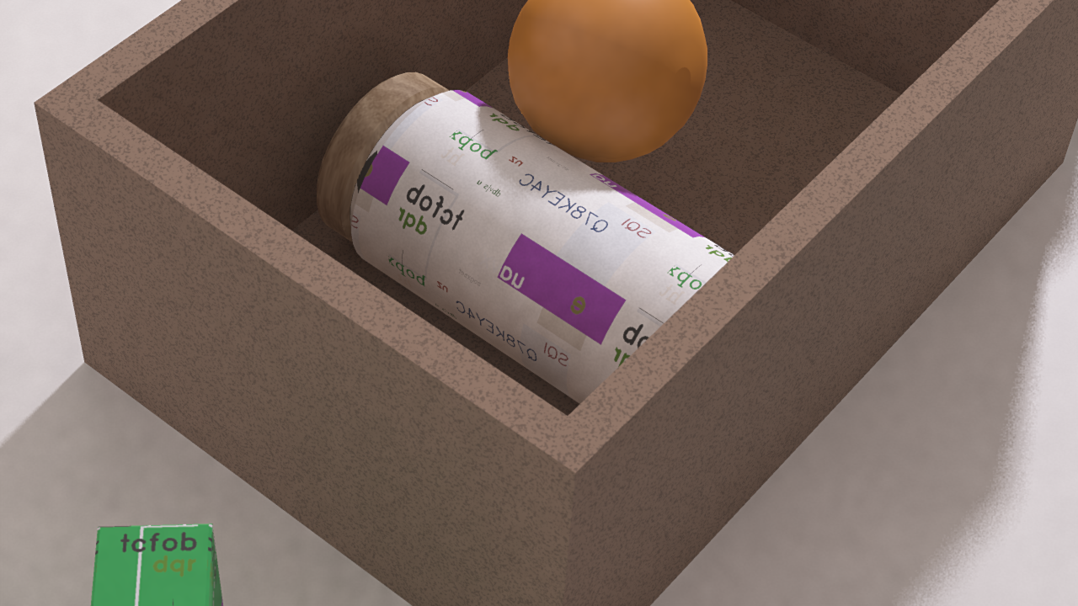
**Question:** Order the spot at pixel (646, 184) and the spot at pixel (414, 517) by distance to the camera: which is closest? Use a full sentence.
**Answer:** Of the spot at pixel (646, 184) and the spot at pixel (414, 517), the one in front from the camera's view is the spot at pixel (414, 517).

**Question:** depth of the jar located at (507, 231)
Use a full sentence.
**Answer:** From the viewpoint of this photo, the jar located at (507, 231) is 661 millimeters away.

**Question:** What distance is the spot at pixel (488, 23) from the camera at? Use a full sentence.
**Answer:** The spot at pixel (488, 23) is at a depth of 775 millimeters.

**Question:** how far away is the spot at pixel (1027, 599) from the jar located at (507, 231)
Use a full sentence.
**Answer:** In the real scene, the jar located at (507, 231) and the spot at pixel (1027, 599) are separated by 198 millimeters, point to point.

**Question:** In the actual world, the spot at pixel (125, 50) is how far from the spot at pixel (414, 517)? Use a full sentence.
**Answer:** The segment joining the spot at pixel (125, 50) and the spot at pixel (414, 517) has a length of 162 millimeters.

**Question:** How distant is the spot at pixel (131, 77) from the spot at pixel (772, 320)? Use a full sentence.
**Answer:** The straight-line distance between the spot at pixel (772, 320) and the spot at pixel (131, 77) is 200 millimeters.

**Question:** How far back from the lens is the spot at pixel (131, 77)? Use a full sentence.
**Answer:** Along the camera's viewing axis, the spot at pixel (131, 77) is 619 millimeters out.

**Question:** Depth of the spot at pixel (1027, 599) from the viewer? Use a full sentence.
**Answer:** Along the camera's viewing axis, the spot at pixel (1027, 599) is 657 millimeters out.

